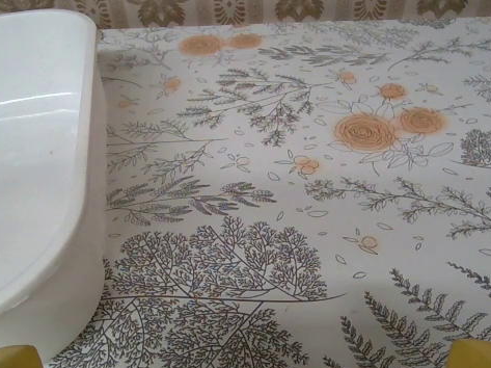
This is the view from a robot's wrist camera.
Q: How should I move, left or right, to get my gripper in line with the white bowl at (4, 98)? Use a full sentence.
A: In this image, the white bowl at (4, 98) sits on the gripper's left.
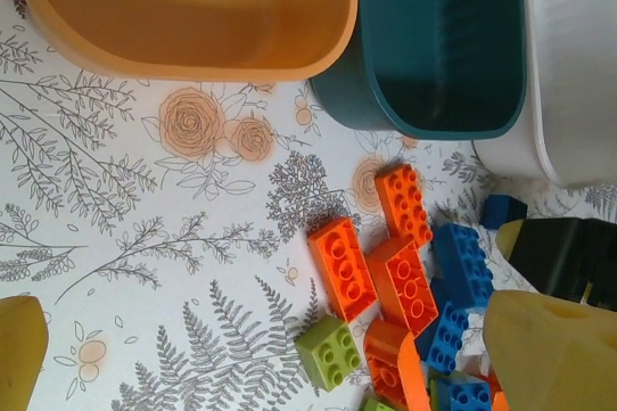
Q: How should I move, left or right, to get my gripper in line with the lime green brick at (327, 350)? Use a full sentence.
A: In this image, the lime green brick at (327, 350) sits on the gripper's right.
